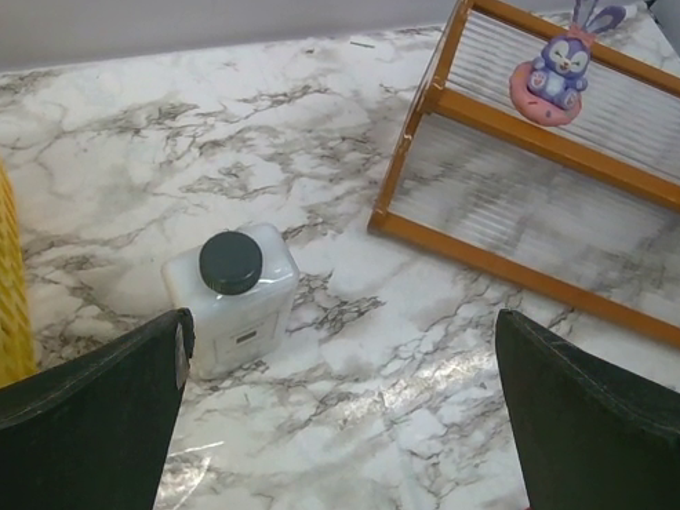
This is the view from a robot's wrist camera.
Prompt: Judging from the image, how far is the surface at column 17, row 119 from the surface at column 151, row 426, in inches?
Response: ~20.0 inches

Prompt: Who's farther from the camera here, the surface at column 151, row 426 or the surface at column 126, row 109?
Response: The farther one is the surface at column 126, row 109.

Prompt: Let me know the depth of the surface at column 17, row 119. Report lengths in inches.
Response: It's roughly 20.6 inches from the lens.

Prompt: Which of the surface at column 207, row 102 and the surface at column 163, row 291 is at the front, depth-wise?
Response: The surface at column 163, row 291.

